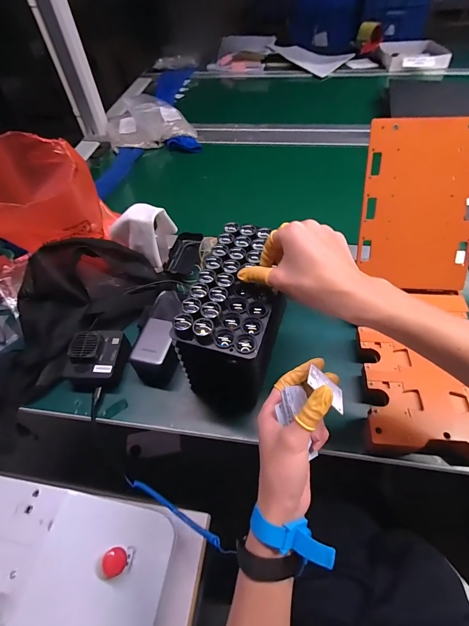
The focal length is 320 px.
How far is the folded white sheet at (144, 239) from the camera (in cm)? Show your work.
Edges: (115, 221), (168, 258)
Real size: about 11.7 cm
Size in pixels = sqrt((168 - 115)^2 + (258 - 221)^2) = 65 px
Depth = focal length * real size / size in pixels = 320 * 11.7 / 65 = 57.6 cm
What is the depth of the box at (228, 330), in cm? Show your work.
Edges: (265, 227), (213, 407)
Real size: about 26.1 cm
Size in pixels = sqrt((265 - 213)^2 + (407 - 227)^2) = 187 px
Depth = focal length * real size / size in pixels = 320 * 26.1 / 187 = 44.7 cm
